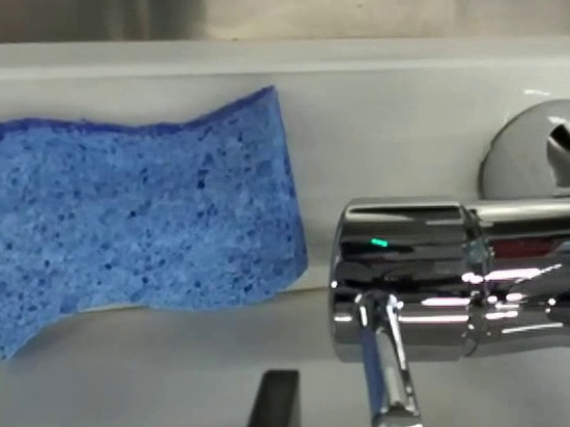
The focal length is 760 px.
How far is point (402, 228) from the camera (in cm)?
20.5
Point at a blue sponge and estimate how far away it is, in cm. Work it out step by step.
Pixel: (114, 223)
Opposite edges: (83, 121), (124, 304)
Size in pixels = √((124 − 83)² + (304 − 121)²) = 188 px
Real size ≈ 6.0 cm
Depth = focal length × real size ÷ size in pixels = 760 × 6.0 ÷ 188 = 24.3 cm
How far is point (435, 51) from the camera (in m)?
0.250
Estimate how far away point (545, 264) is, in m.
0.209
